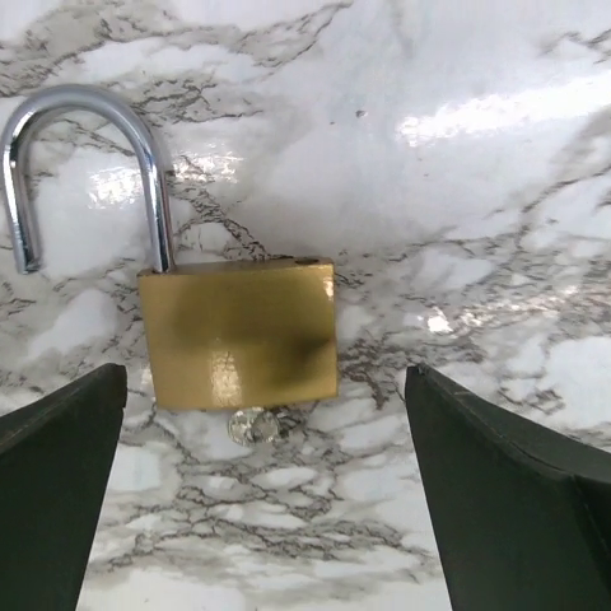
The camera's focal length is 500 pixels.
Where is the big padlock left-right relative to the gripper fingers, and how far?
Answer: 0.3 inches left
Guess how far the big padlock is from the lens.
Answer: 6.7 inches
